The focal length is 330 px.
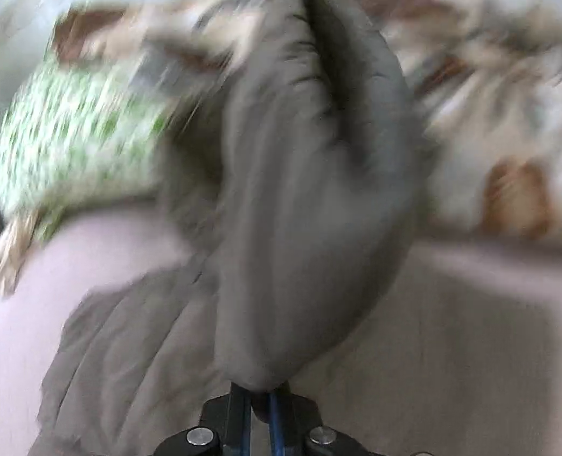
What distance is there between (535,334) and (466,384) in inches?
3.88

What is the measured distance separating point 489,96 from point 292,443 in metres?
0.465

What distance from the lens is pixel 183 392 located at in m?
0.225

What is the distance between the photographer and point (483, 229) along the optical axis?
1.289ft

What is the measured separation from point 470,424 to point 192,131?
1.235 ft

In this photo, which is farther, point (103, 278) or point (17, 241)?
point (17, 241)

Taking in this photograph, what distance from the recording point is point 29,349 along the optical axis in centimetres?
33.6

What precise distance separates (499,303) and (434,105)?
0.813 feet

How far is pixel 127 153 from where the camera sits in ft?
1.279

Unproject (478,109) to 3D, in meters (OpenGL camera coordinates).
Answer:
(0.259, 0.167, -0.360)

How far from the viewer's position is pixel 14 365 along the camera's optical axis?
1.034 ft

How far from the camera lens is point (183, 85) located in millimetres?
378

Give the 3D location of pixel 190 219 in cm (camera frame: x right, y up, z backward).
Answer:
(-10.1, 1.1, -36.2)

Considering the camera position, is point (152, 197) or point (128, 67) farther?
point (152, 197)

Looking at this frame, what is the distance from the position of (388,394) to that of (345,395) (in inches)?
1.50

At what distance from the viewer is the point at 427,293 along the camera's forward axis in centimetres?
31.3

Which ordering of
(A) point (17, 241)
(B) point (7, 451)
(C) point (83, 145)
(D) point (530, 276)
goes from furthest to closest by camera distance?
(A) point (17, 241)
(C) point (83, 145)
(D) point (530, 276)
(B) point (7, 451)

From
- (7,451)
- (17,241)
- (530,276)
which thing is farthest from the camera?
(17,241)

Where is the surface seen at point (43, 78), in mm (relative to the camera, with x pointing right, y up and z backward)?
(-457, 328, -490)

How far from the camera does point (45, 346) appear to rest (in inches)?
13.32

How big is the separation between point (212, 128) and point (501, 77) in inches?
15.89

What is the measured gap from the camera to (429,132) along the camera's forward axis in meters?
0.377

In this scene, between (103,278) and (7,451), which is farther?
(103,278)
